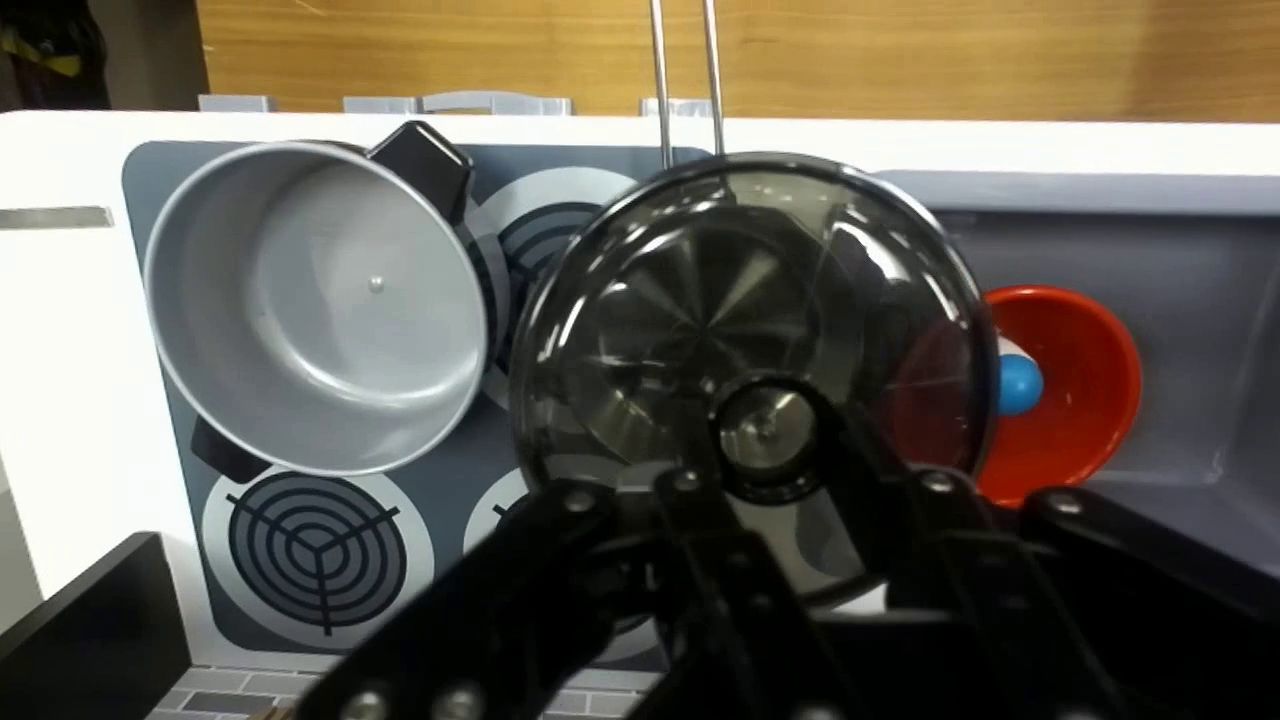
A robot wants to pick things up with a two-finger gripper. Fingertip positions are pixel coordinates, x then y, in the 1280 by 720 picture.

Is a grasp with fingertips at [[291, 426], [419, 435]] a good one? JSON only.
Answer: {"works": false, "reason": "too_narrow"}

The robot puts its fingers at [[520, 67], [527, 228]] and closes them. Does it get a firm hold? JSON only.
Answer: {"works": false, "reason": "finger_hits_object"}

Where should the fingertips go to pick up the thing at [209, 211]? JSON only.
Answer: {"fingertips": [[340, 370], [369, 488]]}

